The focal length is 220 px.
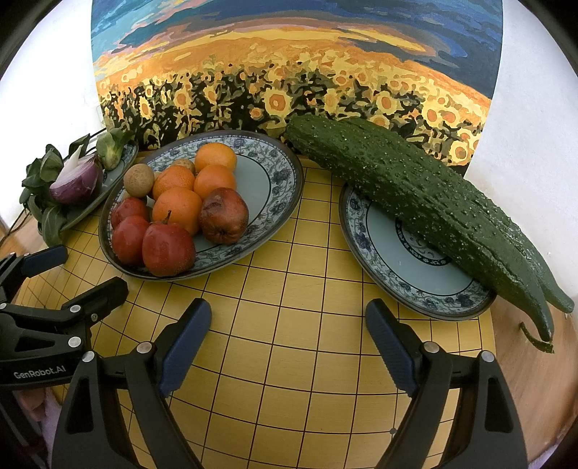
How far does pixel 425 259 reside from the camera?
0.136m

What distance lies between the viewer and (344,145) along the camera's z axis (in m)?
0.136

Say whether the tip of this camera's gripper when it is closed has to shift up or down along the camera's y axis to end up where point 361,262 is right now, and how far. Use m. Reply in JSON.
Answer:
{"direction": "up", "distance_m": 0.025}

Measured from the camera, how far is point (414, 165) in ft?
0.407

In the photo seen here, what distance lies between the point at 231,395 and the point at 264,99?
23.9cm

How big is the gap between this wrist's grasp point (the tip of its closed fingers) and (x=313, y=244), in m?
0.043

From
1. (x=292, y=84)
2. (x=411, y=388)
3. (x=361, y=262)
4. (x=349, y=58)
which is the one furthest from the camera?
(x=292, y=84)

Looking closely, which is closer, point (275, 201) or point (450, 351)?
point (450, 351)

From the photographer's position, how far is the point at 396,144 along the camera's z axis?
14.1 cm

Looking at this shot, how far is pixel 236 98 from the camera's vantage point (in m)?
0.188

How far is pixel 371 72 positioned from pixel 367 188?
117 millimetres

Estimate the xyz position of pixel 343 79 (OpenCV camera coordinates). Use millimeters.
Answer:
(49, -146, 158)

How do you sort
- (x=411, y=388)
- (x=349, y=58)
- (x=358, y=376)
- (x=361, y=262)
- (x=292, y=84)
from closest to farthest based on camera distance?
(x=411, y=388) → (x=358, y=376) → (x=361, y=262) → (x=349, y=58) → (x=292, y=84)

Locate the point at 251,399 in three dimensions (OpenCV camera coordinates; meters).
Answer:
(-0.019, 0.079, 0.090)

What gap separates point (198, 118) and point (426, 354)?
10.95 inches

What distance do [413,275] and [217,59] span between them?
25.4 cm

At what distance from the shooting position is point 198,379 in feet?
0.309

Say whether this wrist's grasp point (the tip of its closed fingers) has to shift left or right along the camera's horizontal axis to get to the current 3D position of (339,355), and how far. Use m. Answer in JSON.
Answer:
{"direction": "right", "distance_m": 0.025}

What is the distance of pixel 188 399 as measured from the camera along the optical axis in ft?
0.283

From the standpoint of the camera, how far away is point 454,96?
0.437 feet

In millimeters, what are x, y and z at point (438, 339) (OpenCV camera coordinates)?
(92, 61, 105)

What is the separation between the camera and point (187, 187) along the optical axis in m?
0.141

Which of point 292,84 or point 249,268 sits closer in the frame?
point 249,268

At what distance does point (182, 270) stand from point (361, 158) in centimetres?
12.5

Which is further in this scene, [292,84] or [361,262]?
[292,84]

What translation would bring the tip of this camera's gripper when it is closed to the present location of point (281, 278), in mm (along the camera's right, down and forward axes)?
(-6, -14, 4)

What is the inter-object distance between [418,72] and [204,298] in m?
0.251
